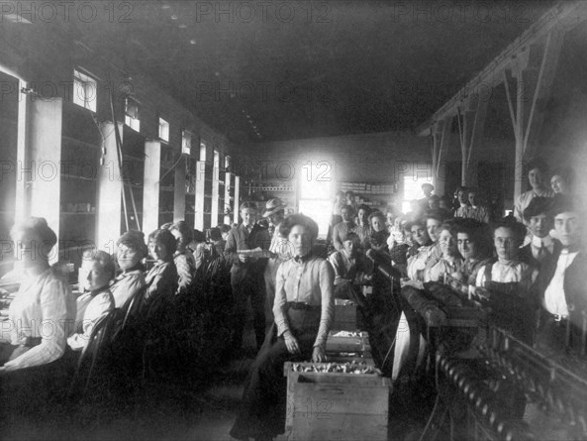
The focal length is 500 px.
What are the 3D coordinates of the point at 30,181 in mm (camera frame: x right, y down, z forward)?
(-2255, -331, 4306)

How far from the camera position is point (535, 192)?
449cm

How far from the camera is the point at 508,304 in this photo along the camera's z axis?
2.26 metres

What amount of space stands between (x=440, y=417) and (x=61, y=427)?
6.70ft

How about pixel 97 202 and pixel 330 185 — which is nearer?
pixel 97 202

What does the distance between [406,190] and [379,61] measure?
7121 millimetres

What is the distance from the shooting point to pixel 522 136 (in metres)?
5.96

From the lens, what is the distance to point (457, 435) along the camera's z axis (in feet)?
7.33

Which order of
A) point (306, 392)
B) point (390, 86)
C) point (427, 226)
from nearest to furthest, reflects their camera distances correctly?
point (306, 392) < point (427, 226) < point (390, 86)

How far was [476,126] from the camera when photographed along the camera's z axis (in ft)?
26.7

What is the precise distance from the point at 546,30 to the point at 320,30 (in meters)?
2.44

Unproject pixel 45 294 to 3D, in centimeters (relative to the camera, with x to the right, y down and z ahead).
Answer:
(-133, 40, 269)

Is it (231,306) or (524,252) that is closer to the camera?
(524,252)

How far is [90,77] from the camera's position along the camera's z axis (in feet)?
18.4

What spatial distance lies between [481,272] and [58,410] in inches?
102

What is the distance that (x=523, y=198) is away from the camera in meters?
4.76

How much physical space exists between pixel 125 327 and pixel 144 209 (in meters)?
3.72

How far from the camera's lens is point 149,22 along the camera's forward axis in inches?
198

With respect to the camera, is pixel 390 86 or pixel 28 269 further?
pixel 390 86

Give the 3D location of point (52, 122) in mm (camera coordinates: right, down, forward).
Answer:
(-2034, -829, 4252)

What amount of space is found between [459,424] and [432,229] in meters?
2.10

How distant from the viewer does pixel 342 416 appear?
2504 mm

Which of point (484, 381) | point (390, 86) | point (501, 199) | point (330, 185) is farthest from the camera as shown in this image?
point (330, 185)
